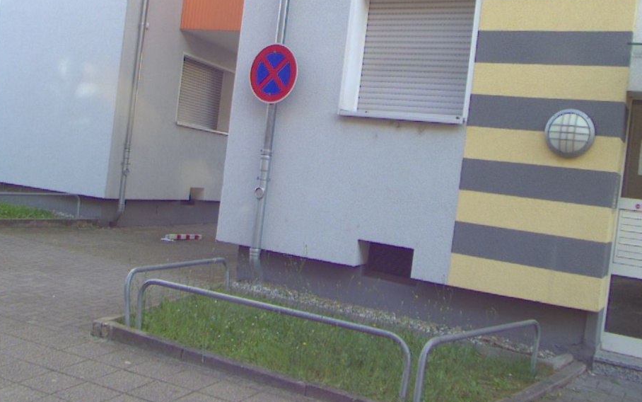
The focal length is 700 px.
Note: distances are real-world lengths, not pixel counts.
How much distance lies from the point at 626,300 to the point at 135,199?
342 inches

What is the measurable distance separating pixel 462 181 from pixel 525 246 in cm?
77

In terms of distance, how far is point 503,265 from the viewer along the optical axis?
6.21 meters

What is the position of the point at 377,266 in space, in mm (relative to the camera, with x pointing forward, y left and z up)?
(7070, -554, -626)

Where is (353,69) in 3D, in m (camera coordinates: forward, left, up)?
(7.03, -0.32, 1.28)

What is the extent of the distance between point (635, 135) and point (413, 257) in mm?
2236

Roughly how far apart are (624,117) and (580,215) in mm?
837

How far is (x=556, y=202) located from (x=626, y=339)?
1.31m

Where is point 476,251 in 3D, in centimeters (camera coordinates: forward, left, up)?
(632, -137, -43)

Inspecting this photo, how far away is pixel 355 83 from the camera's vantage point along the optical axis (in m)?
7.10

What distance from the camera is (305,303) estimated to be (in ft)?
22.6

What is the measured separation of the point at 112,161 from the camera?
38.4 feet

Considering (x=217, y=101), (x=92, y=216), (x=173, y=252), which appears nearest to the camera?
(x=173, y=252)

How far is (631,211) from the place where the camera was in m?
6.16

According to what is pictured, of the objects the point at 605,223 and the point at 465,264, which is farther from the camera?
the point at 465,264

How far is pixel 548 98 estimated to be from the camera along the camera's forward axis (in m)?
6.08

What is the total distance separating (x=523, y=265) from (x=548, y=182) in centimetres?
72

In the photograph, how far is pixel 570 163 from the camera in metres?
6.01

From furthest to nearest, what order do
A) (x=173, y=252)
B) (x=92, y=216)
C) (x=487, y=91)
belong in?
(x=92, y=216)
(x=173, y=252)
(x=487, y=91)

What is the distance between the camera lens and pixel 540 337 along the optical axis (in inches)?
243

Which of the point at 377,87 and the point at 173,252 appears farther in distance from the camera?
the point at 173,252

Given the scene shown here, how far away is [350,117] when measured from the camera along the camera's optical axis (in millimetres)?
6900

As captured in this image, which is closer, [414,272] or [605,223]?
[605,223]
